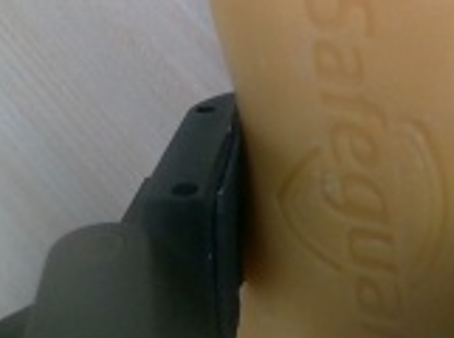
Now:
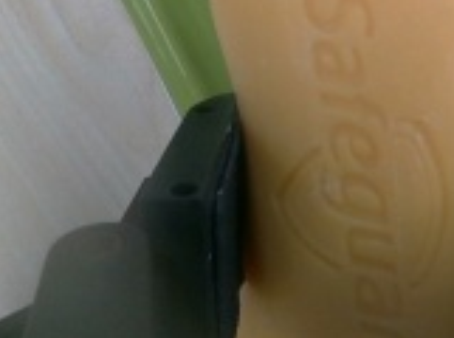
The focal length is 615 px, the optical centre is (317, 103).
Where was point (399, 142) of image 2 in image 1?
moved
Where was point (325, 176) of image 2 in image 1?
moved
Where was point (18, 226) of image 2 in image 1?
[167, 34]
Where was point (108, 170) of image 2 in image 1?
out of view
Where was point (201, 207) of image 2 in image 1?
on the gripper
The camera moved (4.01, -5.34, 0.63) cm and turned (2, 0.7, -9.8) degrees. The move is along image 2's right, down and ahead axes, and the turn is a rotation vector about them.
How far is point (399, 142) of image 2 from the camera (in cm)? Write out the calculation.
Same point in image 1: it moved, so can't triangulate
Depth ≈ 7.0 cm
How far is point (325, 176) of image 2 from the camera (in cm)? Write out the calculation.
Same point in image 1: it moved, so can't triangulate
Depth ≈ 7.2 cm
